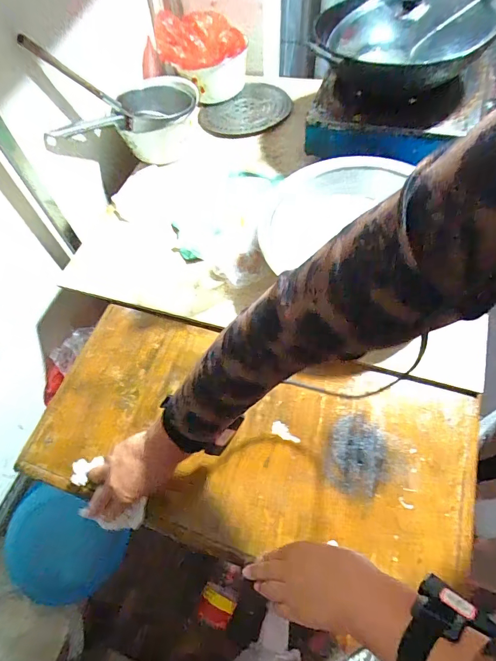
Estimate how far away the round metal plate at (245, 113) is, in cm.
98.4
